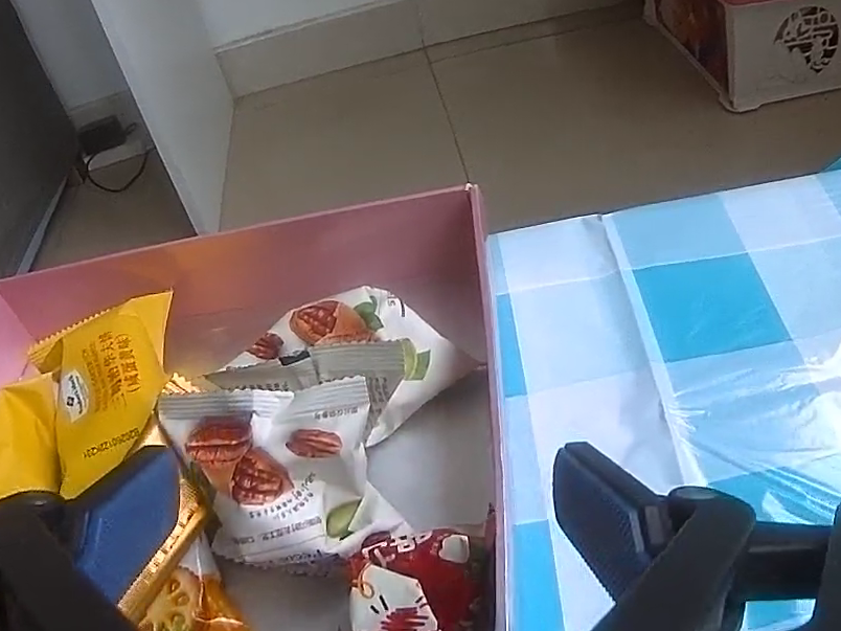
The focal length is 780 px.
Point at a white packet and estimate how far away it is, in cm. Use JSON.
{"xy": [280, 459], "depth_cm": 22.6}
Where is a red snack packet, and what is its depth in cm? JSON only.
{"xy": [414, 587], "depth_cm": 20.8}
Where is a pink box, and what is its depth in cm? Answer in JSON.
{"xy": [421, 247], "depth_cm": 33.8}
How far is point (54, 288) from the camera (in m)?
0.371
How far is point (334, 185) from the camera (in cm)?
101.7
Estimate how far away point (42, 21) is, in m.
1.099
